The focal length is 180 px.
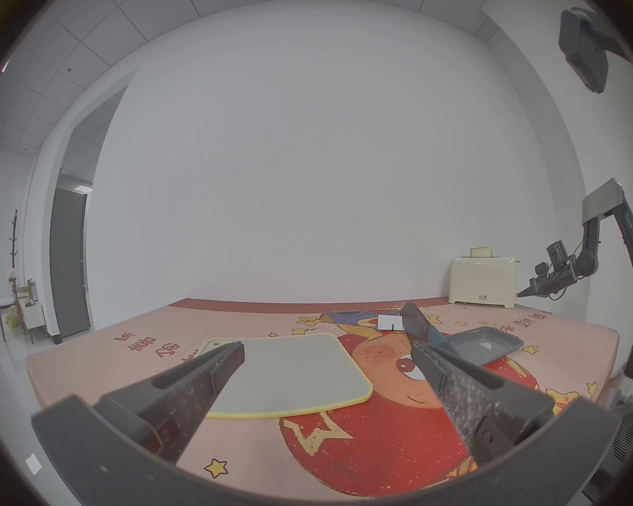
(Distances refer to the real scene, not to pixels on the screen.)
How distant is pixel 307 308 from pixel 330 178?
0.444 metres

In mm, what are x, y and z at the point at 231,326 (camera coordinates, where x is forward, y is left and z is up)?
(397, 203, -173)

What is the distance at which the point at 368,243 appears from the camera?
618 millimetres

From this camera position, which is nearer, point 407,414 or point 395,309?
point 407,414

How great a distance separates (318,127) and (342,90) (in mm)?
216

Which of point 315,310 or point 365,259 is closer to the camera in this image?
point 315,310

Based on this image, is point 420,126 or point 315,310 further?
point 420,126

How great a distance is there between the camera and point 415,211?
61.9 centimetres

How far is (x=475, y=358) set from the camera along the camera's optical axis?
8.19 inches

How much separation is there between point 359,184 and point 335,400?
620mm

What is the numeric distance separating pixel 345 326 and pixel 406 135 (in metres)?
0.719

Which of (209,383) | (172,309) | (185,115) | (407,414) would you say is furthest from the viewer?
(185,115)

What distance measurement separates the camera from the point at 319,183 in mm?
617

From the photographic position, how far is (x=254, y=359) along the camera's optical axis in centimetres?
26.3

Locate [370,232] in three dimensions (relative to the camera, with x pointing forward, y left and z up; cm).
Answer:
(61.8, -18.7, 7.2)

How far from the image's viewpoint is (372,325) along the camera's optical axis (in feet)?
1.329

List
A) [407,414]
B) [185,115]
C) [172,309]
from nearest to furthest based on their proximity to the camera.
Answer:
[407,414], [172,309], [185,115]

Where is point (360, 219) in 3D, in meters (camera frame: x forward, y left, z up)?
(0.618, -0.150, 0.116)

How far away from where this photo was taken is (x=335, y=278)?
616 millimetres

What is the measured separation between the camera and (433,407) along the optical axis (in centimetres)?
14.4

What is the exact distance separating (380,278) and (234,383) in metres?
0.539

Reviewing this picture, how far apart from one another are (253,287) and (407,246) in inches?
22.01

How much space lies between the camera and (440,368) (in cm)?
6.5
